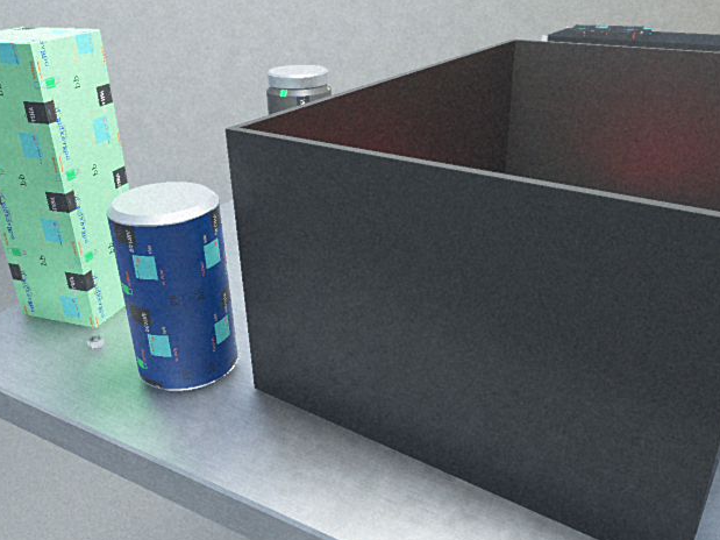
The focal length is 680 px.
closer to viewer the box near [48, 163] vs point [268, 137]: Point [268, 137]
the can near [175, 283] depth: 0.398 m
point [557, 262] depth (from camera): 0.279 m
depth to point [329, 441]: 0.390 m
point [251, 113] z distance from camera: 2.803 m
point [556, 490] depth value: 0.325 m
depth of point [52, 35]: 0.447 m
